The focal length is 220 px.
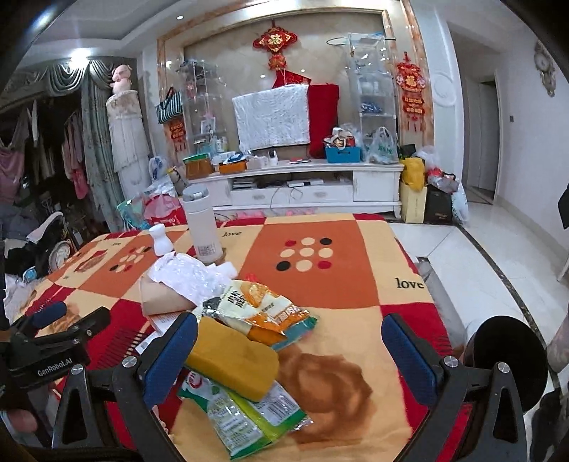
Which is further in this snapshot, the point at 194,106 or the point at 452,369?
the point at 194,106

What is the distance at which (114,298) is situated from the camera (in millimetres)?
387

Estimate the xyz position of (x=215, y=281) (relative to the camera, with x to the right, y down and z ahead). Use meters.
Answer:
(-0.100, 0.040, 0.299)

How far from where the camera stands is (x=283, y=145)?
1930mm

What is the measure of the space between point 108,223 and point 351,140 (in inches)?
104.79

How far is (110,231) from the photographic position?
6.422 ft

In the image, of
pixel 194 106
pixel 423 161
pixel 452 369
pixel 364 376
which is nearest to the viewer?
pixel 452 369

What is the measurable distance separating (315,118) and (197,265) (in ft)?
6.373

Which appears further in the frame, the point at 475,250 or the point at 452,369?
the point at 475,250

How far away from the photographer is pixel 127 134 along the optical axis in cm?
170.7

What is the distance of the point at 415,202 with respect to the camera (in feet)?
5.147

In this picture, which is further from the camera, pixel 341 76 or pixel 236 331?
pixel 341 76

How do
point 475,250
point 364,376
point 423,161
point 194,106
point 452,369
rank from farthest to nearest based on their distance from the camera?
point 194,106
point 423,161
point 475,250
point 364,376
point 452,369

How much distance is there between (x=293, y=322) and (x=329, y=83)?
2166 mm

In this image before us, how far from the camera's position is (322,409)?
0.191 metres

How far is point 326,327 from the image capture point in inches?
11.60

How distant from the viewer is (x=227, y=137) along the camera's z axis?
2.032 meters

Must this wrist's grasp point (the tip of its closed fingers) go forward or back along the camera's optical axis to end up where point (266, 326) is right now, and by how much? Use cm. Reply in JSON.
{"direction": "forward", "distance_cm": 10.9}

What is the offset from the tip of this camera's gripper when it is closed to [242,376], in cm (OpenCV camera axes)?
(-4.3, 8.1, 5.4)

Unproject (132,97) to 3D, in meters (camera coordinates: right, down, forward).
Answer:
(-1.821, -1.844, 1.609)

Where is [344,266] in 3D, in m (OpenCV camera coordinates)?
(0.111, 0.027, 0.411)

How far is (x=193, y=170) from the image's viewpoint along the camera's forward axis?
5.959ft

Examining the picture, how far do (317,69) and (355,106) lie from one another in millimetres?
558

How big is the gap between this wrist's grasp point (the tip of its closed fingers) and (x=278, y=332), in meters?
0.120

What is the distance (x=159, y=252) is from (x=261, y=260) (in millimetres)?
244

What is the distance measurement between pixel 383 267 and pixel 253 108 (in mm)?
2063

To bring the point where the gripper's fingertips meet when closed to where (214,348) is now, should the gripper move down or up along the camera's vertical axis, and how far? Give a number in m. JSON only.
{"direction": "down", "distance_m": 0.059}
